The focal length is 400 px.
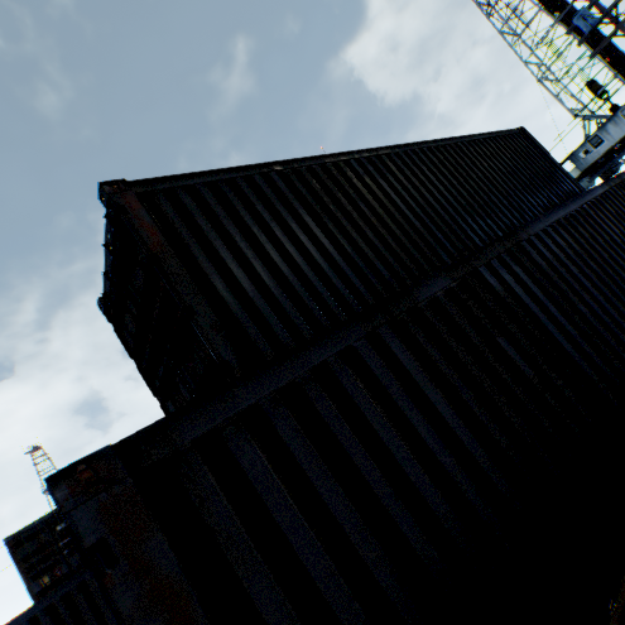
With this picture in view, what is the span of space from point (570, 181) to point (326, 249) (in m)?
9.71

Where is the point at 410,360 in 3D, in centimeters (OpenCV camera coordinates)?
(79, 39, 319)

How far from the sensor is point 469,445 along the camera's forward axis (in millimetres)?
2978

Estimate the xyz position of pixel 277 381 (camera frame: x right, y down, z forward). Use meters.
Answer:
(-0.22, 0.45, 2.60)

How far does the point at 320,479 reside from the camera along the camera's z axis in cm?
239

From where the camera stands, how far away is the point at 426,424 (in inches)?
115

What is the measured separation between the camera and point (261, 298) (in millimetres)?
4738

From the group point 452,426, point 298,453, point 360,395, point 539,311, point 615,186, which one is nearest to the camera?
point 298,453

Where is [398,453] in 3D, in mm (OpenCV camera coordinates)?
(585, 964, 2694)

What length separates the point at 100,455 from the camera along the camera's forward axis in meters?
1.97

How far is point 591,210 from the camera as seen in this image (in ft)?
22.3

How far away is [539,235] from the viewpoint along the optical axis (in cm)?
537

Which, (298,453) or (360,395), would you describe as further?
(360,395)

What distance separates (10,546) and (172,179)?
56.6ft

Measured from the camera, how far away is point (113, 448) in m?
2.01

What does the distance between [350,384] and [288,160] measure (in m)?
4.54

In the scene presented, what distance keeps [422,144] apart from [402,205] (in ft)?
7.96

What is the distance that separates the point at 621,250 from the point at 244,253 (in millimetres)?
6099

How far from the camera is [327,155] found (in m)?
6.84

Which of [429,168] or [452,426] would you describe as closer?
[452,426]

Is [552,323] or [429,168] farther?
[429,168]

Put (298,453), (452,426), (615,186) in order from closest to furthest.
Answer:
(298,453)
(452,426)
(615,186)

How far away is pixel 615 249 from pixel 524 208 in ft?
10.3
